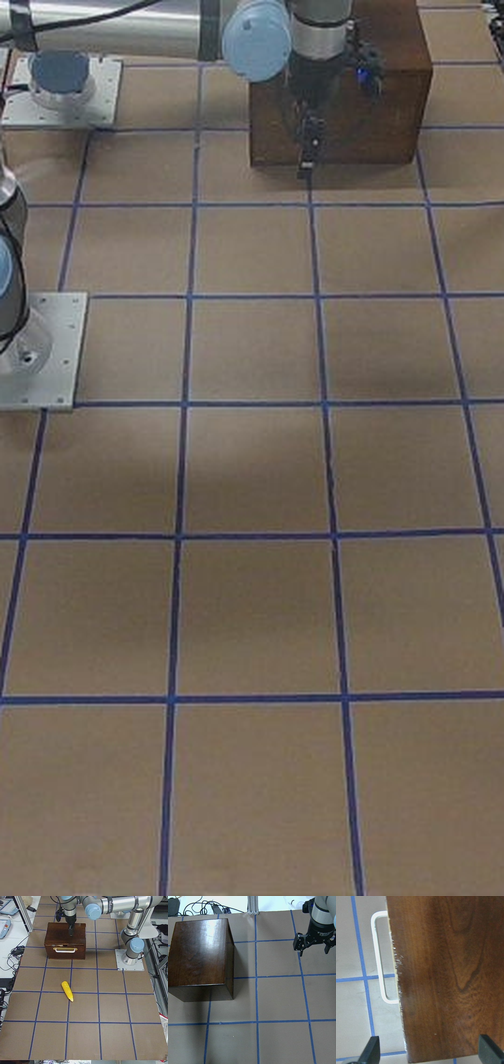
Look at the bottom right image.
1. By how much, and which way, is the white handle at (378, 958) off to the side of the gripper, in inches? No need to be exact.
Roughly 5 in to the left for the white handle at (378, 958).
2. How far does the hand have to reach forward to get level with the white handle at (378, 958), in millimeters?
Approximately 295 mm.
